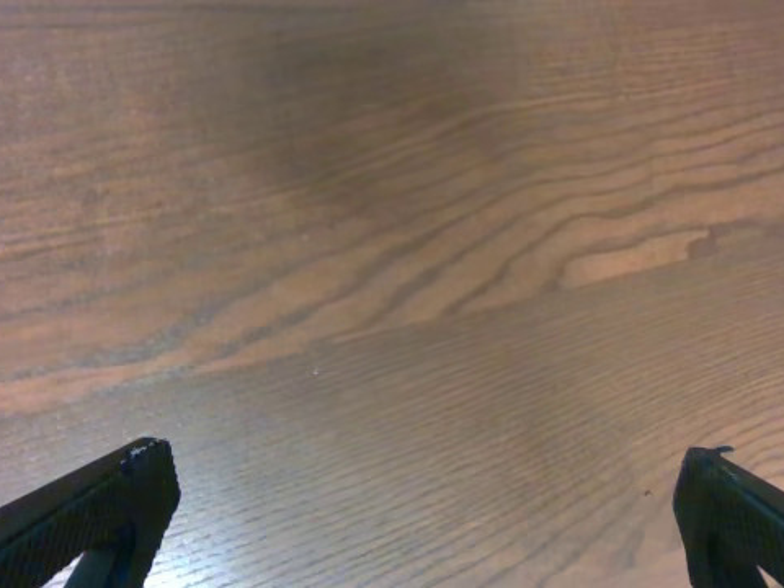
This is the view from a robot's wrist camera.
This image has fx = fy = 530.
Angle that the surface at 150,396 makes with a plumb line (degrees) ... 90
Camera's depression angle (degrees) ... 77
